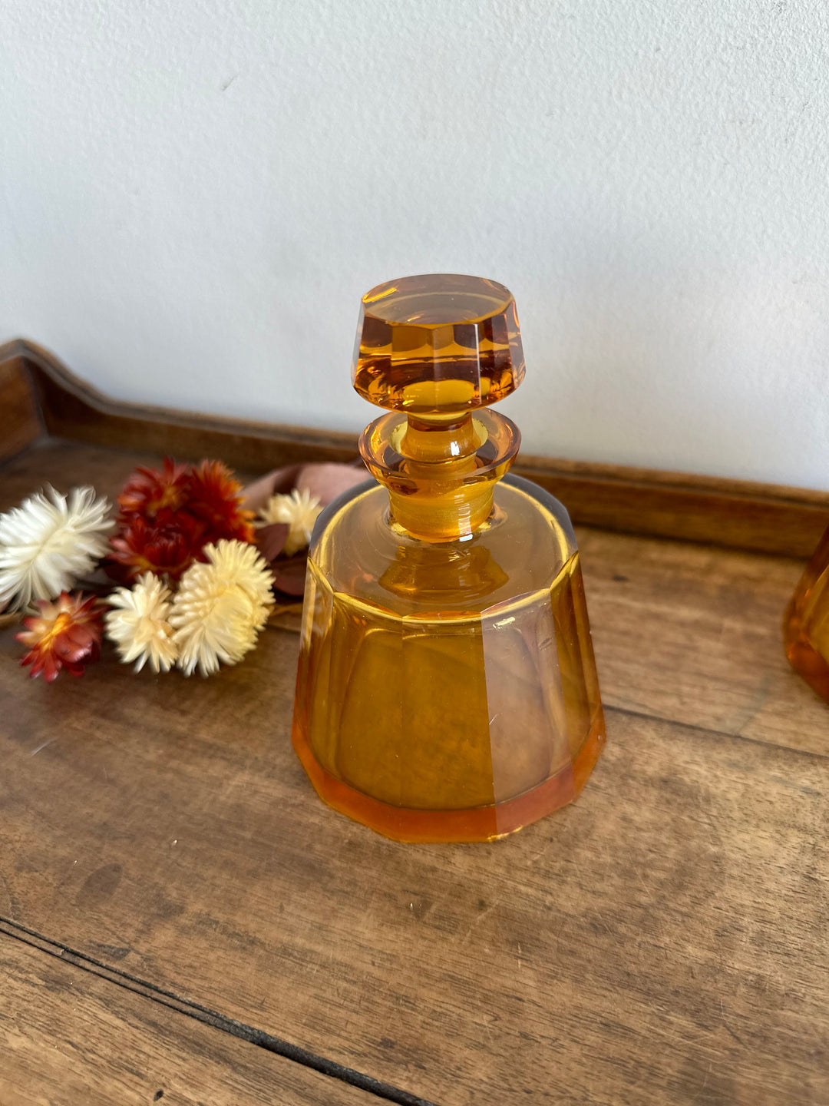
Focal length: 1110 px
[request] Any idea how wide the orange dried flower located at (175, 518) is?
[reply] 41 mm
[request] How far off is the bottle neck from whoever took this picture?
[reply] 321 mm
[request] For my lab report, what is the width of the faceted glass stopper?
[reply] 45 mm
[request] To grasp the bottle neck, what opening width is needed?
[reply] 41 mm
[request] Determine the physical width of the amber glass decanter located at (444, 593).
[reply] 83 mm
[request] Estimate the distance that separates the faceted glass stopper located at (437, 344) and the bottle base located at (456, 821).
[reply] 146 mm
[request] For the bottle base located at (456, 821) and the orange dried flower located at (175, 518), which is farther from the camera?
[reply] The orange dried flower
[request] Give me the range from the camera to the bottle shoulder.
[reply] 335 mm
